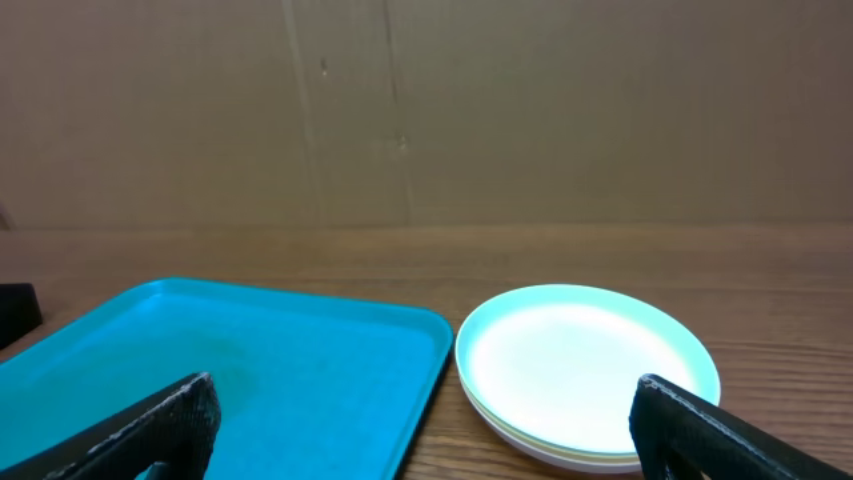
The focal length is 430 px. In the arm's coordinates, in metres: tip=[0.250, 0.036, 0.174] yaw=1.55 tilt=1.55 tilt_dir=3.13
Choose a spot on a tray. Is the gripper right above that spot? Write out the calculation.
Tray: pixel (324, 364)
Where the gripper would land: below the image
Error right in the image ≈ -0.108 m
Error up in the image ≈ 0.226 m
Image right, in the arm's axes = (cos(yaw), sin(yaw)) = (cos(1.55), sin(1.55)) = (0.021, 1.000)
Image up, in the arm's axes = (-sin(yaw), cos(yaw)) = (-1.000, 0.021)
Move = error right × image right + error up × image up = -0.108 × (0.021, 1.000) + 0.226 × (-1.000, 0.021) = (-0.228, -0.103) m
Target = tip + move = (0.250, 0.036) + (-0.228, -0.103) = (0.022, -0.067) m
Distance to move = √((-0.228)² + (-0.103)²) = 0.250 m
Lined up (within 0.02 m)? 0.250 ≥ 0.02, so no
